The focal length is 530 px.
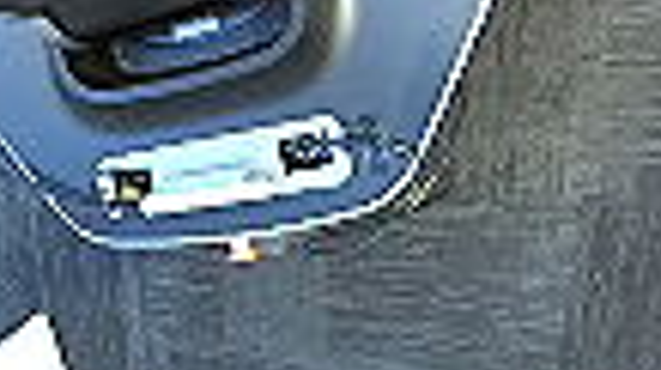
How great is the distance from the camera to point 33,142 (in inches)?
17.61

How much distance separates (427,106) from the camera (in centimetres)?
38.3

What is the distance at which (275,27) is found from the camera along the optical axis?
0.422 m

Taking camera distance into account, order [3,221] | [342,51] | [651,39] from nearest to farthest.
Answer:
[342,51] < [651,39] < [3,221]

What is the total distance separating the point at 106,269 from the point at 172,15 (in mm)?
573

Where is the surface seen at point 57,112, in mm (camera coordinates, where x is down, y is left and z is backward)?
(-64, 241, -436)

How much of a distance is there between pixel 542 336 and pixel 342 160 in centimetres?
45.5

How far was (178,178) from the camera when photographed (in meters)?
0.409

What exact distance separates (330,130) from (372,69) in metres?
0.053

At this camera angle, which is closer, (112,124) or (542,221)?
(112,124)

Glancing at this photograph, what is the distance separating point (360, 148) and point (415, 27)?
93mm

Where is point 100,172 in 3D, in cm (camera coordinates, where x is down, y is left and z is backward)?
(-1.0, 20.1, -43.8)

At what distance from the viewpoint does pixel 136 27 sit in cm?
37.2

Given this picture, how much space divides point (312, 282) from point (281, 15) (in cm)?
43.3

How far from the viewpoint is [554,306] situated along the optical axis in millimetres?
705

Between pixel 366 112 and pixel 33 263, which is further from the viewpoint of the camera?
pixel 33 263

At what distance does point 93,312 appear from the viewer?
0.846 meters

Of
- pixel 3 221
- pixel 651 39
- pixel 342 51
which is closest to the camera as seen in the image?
pixel 342 51

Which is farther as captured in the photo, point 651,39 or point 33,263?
point 33,263

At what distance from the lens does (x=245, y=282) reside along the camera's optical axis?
77.4cm

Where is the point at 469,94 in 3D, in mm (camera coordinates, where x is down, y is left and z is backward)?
(-107, -160, -648)

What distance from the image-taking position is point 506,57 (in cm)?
62.6

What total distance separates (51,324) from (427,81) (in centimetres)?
80.2
